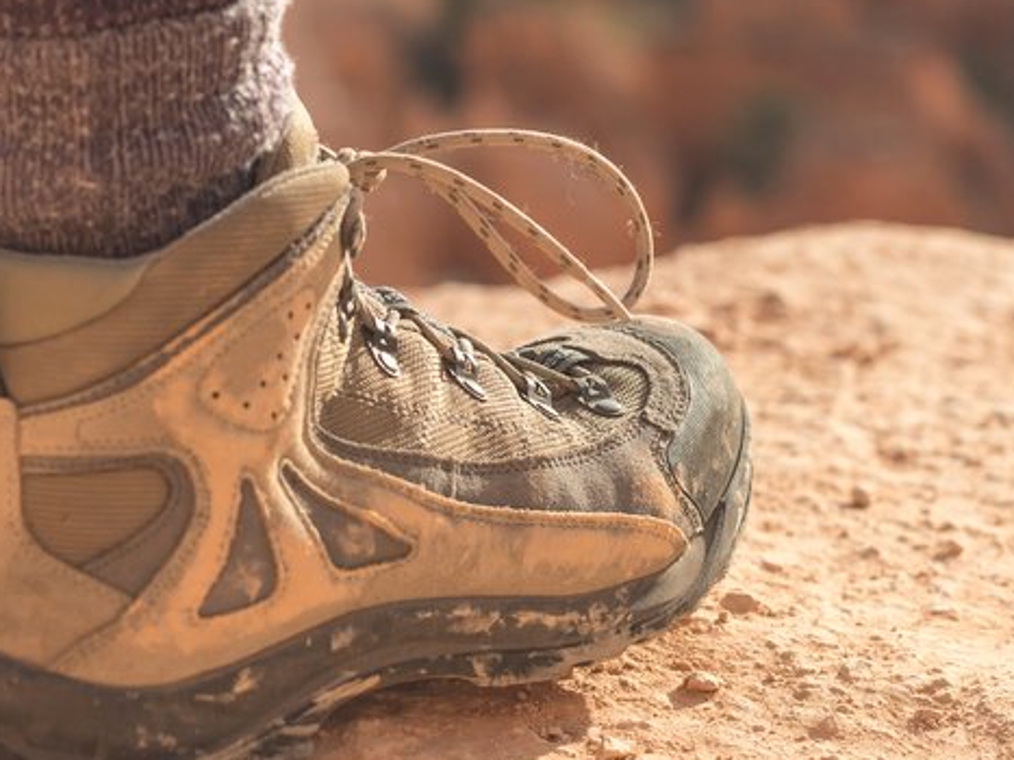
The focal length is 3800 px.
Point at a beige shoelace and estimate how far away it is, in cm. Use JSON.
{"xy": [500, 246], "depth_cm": 112.8}
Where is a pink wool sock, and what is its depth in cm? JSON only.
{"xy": [111, 92], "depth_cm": 94.6}
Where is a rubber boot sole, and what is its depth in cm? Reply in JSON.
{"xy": [268, 693], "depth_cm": 100.0}
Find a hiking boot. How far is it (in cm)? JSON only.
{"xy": [289, 491], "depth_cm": 100.1}
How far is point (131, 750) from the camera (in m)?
0.984
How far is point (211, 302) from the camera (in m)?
0.971
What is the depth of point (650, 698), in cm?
107.1
